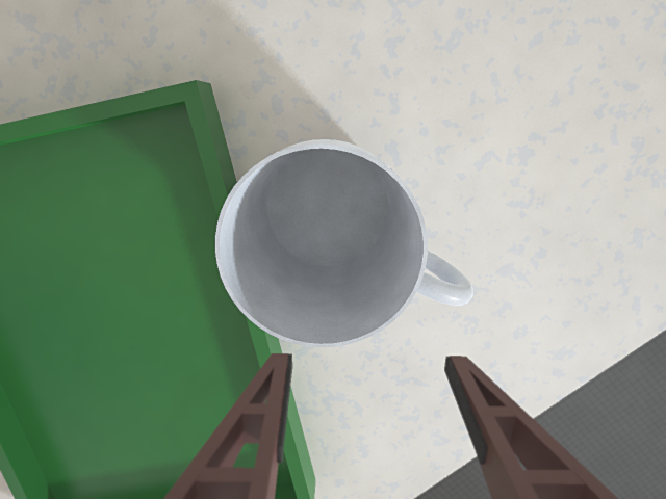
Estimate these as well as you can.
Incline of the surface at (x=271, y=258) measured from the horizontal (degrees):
84
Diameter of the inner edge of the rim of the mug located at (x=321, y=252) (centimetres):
8.4
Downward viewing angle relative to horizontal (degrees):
73
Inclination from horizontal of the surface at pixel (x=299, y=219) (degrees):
0
